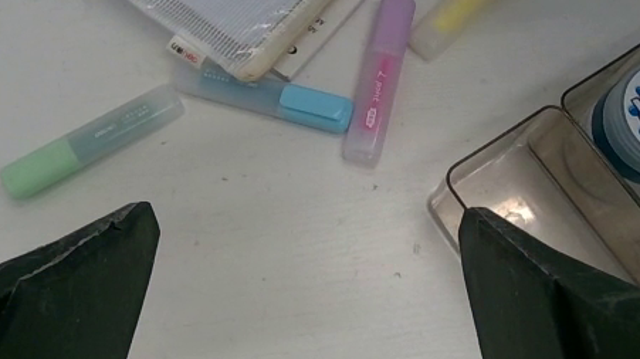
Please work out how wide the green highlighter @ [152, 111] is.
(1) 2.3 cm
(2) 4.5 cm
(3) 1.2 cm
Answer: 1
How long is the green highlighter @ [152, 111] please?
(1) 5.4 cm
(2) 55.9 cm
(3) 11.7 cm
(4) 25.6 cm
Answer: 3
